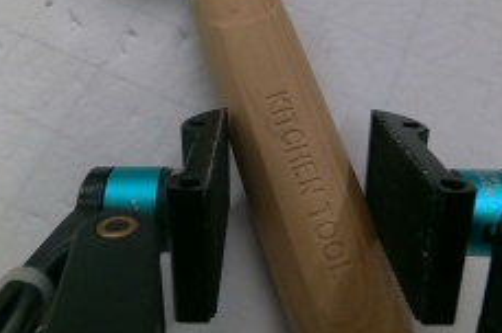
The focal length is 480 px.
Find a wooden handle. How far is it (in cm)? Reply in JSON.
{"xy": [329, 268], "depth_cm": 8.2}
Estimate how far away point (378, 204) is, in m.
0.09
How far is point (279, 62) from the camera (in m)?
0.09
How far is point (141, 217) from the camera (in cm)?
6.9
